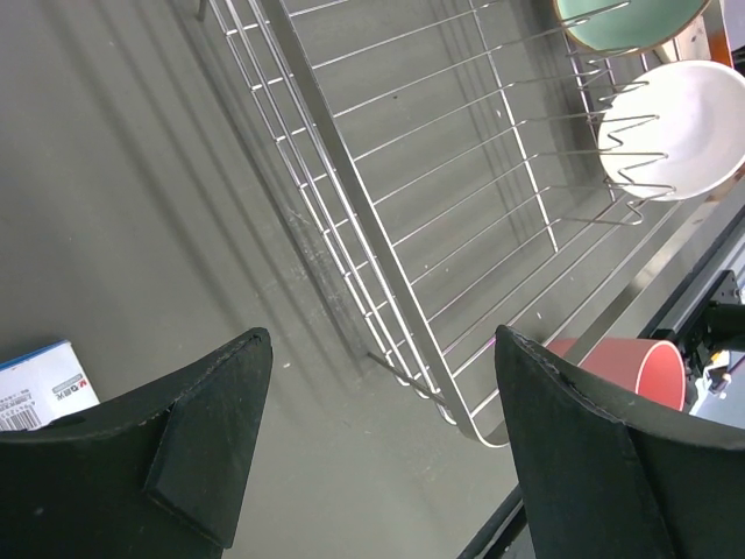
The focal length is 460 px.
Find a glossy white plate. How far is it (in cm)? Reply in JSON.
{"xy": [687, 105], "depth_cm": 38.5}
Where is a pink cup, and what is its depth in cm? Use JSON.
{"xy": [626, 363], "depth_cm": 33.6}
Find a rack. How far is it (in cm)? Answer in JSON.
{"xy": [433, 128], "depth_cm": 35.0}
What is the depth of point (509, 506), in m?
0.411
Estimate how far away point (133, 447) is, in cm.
6.9
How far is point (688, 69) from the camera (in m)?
0.368
